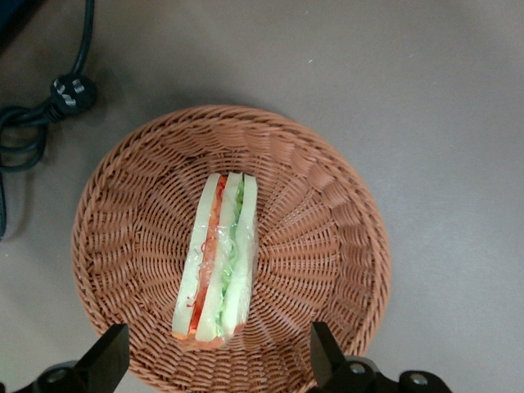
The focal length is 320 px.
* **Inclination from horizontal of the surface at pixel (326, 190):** 63 degrees
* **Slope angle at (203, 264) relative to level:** 31 degrees
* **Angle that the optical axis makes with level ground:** 80 degrees
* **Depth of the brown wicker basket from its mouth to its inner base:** 1.7 inches
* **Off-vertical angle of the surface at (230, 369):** 49 degrees
